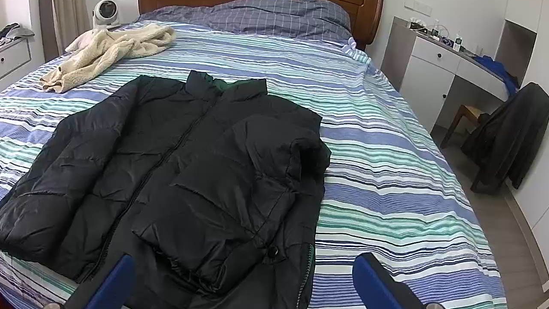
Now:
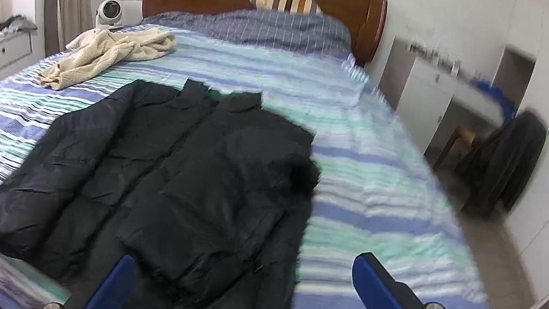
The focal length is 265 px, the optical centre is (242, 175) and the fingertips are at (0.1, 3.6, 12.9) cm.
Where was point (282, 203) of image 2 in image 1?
[293, 187]
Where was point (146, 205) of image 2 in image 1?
[158, 198]
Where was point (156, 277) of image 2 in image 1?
[174, 268]
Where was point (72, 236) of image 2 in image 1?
[86, 236]
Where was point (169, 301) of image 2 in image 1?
[188, 292]
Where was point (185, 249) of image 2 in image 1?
[199, 240]
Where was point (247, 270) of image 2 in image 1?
[263, 256]
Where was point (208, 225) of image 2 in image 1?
[222, 213]
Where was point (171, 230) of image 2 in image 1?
[185, 222]
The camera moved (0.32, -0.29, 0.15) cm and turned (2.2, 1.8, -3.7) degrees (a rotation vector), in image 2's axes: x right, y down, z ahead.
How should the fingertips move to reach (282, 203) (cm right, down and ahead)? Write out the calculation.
Match in image 1: (293, 187)
Lens distortion: small
Without the rotation = (293, 187) rotated by (-2.2, -1.8, 3.7) degrees = (283, 200)
Disparity in y = 200 - 203 = -3 px, too small to triangulate
Estimated depth ~ 36.1 cm
Right of the camera = (x - centre x) * depth / focal length = (282 - 242) * 36.1 / 265 = 5.4 cm
Down from the camera = (y - centre y) * depth / focal length = (203 - 175) * 36.1 / 265 = 3.8 cm
Offset = (right, down, depth) - fingertips = (5.4, 3.8, 36.1) - (0.1, 3.6, 12.9) = (5.3, 0.2, 23.2) cm
Between the fingers? no
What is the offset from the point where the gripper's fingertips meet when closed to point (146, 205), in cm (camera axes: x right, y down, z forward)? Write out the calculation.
Match in image 1: (158, 198)
Lens distortion: small
Without the rotation = (158, 198) rotated by (-2.2, -1.8, 3.7) degrees = (147, 203)
Disparity in y = 203 - 205 = -2 px, too small to triangulate
Estimated depth ~ 29.8 cm
Right of the camera ~ -11.4 cm
Down from the camera ~ 3.5 cm
Offset = (right, down, depth) - fingertips = (-11.4, 3.5, 29.8) - (0.1, 3.6, 12.9) = (-11.5, -0.1, 16.9) cm
Between the fingers? no
